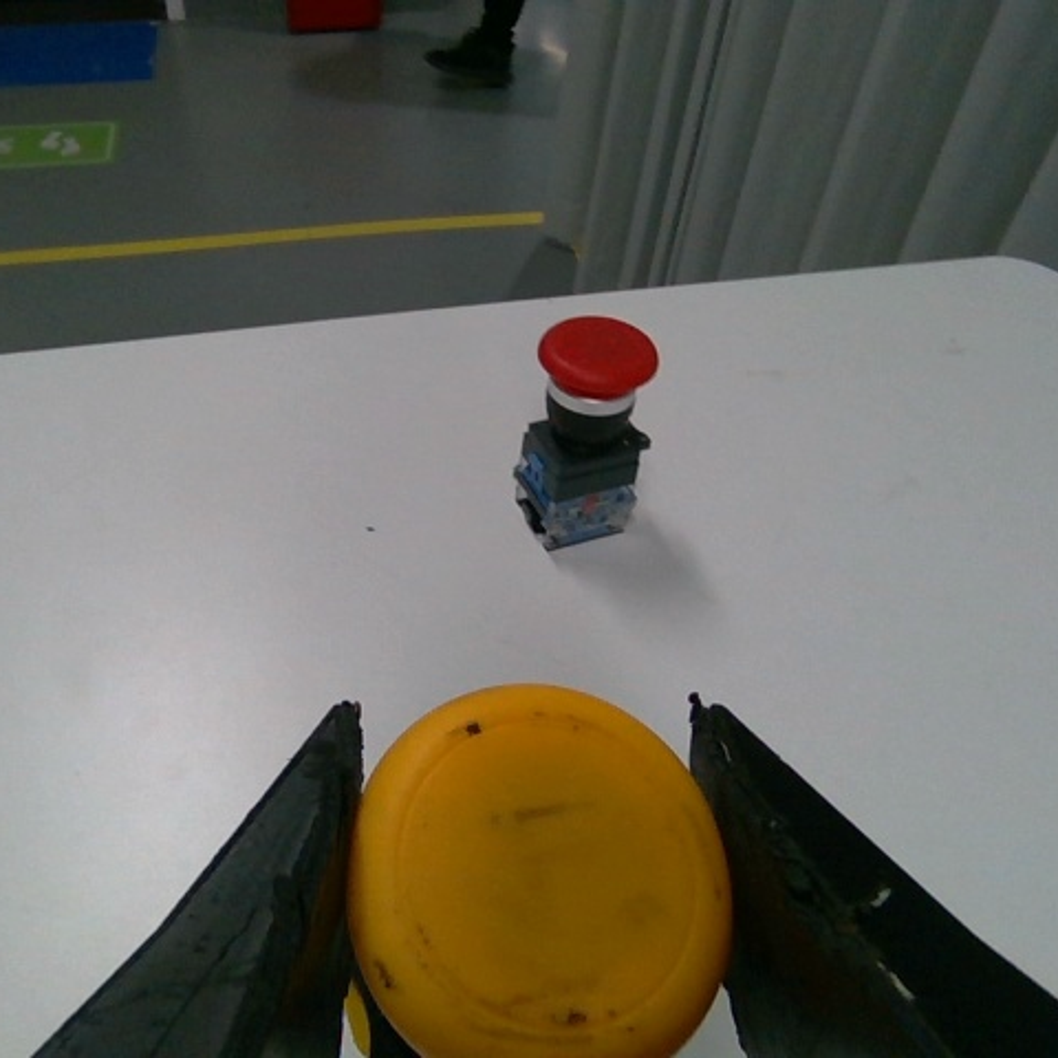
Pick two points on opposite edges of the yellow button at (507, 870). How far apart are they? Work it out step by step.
Actual span: about 3.5 cm
Edges: (351, 870), (728, 870)
Span in pixels = 728 - 351 = 377 px
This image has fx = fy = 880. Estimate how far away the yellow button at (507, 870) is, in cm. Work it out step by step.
Distance from the camera = focal length * actual span / span in pixels = 880 * 3.5 / 377 = 8.2 cm
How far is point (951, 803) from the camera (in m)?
0.25
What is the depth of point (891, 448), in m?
0.36
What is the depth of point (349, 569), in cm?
30.7
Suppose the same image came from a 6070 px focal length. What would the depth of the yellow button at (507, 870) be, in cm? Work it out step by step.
Distance from the camera = focal length * actual span / span in pixels = 6070 * 3.5 / 377 = 56.4 cm
